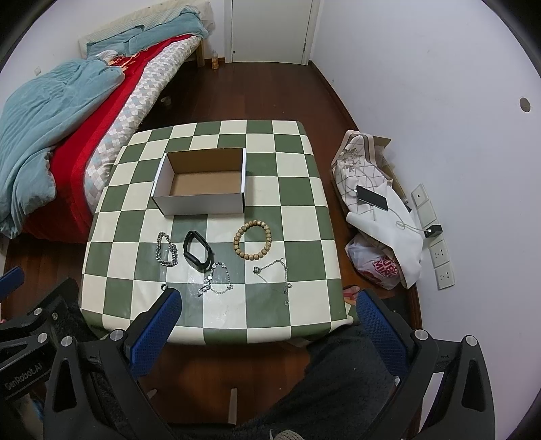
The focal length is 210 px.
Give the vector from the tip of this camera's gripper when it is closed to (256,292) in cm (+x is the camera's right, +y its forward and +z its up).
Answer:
(-2.3, 22.4, -7.2)

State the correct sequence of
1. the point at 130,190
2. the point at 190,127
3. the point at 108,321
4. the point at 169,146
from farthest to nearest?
the point at 190,127 → the point at 169,146 → the point at 130,190 → the point at 108,321

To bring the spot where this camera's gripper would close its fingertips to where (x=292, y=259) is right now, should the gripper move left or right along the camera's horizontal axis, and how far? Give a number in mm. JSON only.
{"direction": "right", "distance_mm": 43}

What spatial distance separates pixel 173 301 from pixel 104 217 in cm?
45.9

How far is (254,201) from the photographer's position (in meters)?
0.433

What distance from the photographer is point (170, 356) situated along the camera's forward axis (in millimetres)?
620

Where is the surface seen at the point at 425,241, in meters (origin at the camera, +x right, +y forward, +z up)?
(0.649, 0.691, -0.047)

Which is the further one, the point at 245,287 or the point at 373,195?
the point at 373,195

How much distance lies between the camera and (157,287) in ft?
1.110

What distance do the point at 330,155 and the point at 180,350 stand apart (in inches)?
48.50

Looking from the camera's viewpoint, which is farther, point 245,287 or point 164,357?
point 164,357

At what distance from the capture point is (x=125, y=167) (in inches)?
17.91

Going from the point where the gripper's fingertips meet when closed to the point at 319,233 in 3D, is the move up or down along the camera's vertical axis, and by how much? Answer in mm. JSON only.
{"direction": "up", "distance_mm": 29}

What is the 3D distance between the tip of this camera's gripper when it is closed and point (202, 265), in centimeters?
24.5

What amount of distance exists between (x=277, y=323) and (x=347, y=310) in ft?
0.568

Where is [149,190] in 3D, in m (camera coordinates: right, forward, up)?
(-0.280, 0.427, 0.093)

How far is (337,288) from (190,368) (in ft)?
2.072

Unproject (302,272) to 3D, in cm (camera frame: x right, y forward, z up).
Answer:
(6.1, 37.5, -7.8)

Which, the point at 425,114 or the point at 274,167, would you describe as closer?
the point at 274,167

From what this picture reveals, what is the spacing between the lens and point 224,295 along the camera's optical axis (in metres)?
0.346

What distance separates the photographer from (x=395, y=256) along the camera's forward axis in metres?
0.638

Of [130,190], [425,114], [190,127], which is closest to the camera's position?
[130,190]

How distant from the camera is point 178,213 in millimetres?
402

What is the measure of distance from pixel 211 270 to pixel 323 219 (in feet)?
0.808

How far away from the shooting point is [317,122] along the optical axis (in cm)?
127.8

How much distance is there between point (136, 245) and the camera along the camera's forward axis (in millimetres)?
368

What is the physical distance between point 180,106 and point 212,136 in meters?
1.149
